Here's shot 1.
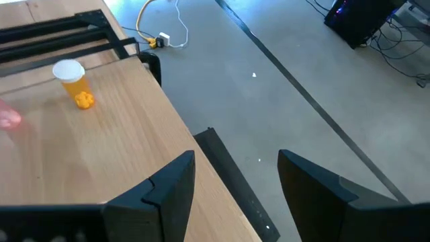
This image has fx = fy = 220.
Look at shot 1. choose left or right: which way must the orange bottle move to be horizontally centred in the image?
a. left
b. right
b.
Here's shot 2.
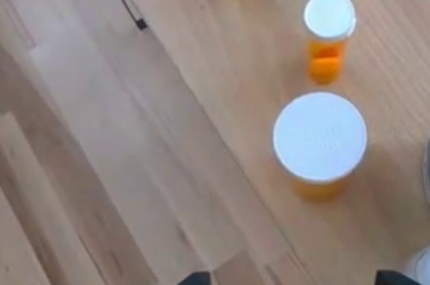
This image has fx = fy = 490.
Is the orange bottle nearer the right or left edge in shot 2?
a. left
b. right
b.
